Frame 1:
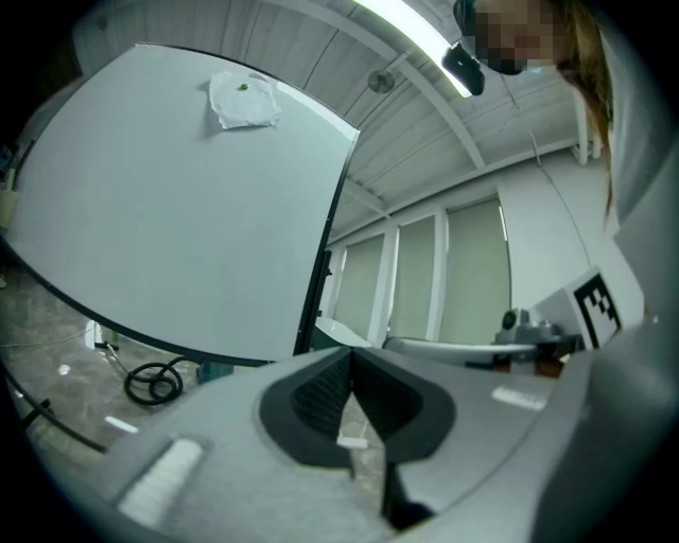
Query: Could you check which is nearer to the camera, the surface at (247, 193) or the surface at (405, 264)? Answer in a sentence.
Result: I'd say the surface at (247, 193).
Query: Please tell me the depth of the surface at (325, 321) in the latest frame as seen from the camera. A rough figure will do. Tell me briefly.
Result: Roughly 228 cm.
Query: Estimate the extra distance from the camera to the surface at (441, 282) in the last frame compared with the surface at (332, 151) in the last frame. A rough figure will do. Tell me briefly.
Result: Roughly 117 cm.
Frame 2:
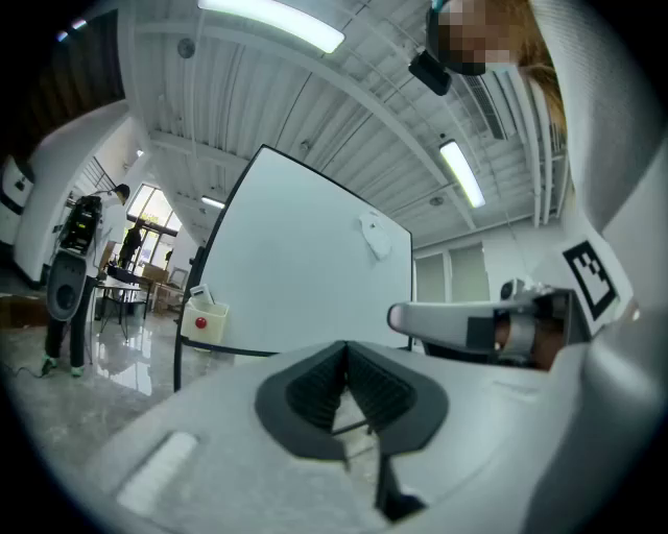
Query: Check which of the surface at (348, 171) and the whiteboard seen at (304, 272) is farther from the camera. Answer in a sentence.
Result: The surface at (348, 171) is further.
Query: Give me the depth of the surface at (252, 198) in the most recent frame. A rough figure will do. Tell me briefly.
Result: 52 cm.
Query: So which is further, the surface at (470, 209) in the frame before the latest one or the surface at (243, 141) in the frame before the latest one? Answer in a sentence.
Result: The surface at (470, 209) in the frame before the latest one is more distant.
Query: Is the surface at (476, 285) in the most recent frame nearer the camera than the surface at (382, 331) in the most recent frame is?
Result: no
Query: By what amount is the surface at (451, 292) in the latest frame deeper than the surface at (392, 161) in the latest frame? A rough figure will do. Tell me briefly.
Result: By about 96 cm.
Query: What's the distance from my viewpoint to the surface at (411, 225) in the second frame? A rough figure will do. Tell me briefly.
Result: Depth: 287 cm.
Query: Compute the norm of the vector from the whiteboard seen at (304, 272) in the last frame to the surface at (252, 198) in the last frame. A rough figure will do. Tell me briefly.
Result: roughly 34 cm
